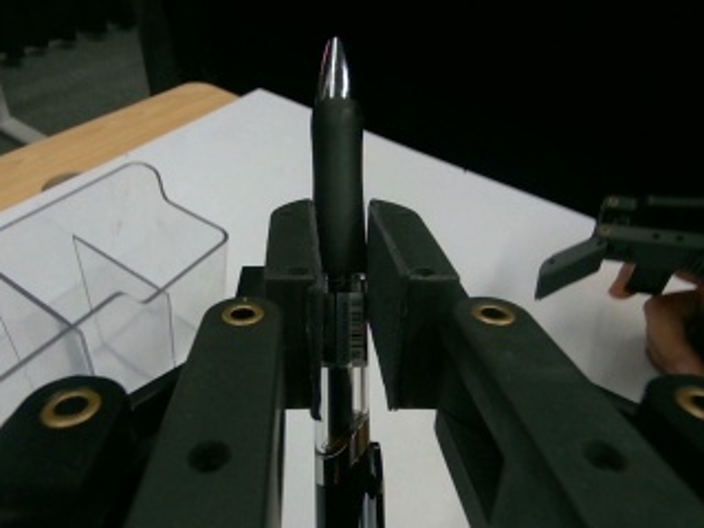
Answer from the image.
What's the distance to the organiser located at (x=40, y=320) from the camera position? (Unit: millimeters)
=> I'd say 164 millimeters.
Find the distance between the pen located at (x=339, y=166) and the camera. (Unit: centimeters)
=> I'd estimate 9.9 centimeters.
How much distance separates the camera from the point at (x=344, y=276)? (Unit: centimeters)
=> Maybe 9.9 centimeters.
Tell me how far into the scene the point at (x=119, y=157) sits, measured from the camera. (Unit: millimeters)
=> The camera is 402 millimeters from the point at (x=119, y=157).
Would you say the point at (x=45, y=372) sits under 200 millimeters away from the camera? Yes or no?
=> yes
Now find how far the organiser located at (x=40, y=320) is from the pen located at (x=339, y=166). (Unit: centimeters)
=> It's about 13.6 centimeters.
